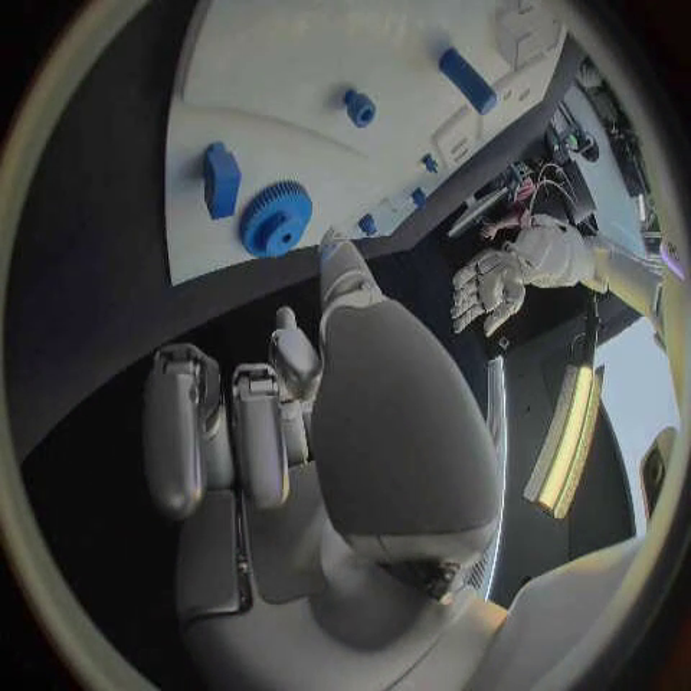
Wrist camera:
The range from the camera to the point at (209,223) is 4.0 in.
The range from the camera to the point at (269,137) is 3.1 in.
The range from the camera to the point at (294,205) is 4.9 in.
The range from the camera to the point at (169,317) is 5.7 in.
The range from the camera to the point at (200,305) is 7.0 in.
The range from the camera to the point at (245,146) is 2.9 in.
